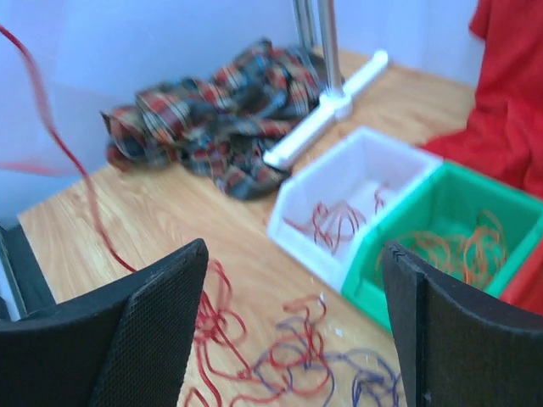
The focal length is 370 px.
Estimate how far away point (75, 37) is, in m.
0.570
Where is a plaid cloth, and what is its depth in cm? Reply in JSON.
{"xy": [206, 125], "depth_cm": 56.6}
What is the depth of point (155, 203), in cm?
55.3
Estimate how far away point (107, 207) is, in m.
0.564
